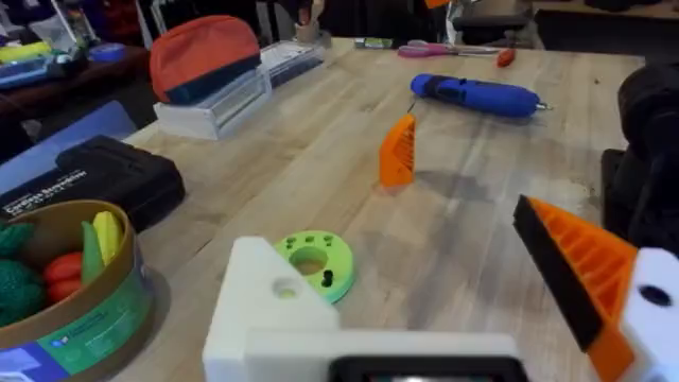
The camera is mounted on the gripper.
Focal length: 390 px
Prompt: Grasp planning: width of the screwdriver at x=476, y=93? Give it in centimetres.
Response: 4.7 cm

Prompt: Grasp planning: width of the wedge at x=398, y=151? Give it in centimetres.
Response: 4.1 cm

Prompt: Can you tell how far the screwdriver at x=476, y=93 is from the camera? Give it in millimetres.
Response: 601 mm

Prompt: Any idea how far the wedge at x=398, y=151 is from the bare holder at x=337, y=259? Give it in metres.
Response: 0.160 m

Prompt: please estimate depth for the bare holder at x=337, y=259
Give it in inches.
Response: 14.6 in

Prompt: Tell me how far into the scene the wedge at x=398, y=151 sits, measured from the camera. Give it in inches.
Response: 18.0 in

